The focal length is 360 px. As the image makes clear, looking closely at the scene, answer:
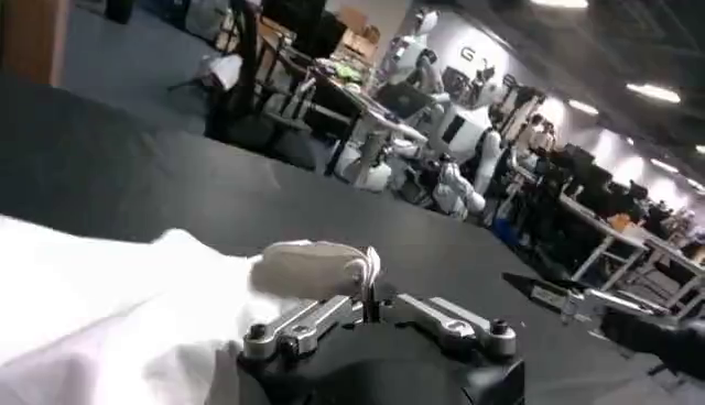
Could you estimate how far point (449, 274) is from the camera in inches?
22.84

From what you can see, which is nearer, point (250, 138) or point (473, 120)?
point (250, 138)

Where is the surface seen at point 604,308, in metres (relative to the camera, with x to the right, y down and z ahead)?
(0.241, 0.100, 0.342)

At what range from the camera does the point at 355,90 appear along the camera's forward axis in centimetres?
211.2

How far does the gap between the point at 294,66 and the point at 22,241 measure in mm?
2273

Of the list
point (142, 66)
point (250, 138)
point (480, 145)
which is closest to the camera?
point (250, 138)

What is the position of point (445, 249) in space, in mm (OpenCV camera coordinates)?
(175, 85, 663)

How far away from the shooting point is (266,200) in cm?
50.7

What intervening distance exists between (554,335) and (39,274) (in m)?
0.640

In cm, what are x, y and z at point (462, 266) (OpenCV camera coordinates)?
(19.4, 11.1, 62.9)

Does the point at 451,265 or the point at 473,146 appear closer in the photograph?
the point at 451,265

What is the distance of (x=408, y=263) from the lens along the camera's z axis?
1.793 ft

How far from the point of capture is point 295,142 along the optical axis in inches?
70.08

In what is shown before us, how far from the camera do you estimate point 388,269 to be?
1.660ft

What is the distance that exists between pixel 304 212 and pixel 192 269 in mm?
232

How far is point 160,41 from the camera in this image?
4.365m

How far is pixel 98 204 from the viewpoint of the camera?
34.9 cm

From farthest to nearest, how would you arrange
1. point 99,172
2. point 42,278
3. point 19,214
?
point 99,172
point 19,214
point 42,278

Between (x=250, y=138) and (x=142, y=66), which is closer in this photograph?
(x=250, y=138)

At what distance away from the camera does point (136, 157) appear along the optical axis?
0.447 m

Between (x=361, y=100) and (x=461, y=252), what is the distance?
1.408 meters

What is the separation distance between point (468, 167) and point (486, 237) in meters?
1.366

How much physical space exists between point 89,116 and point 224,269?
0.324 meters
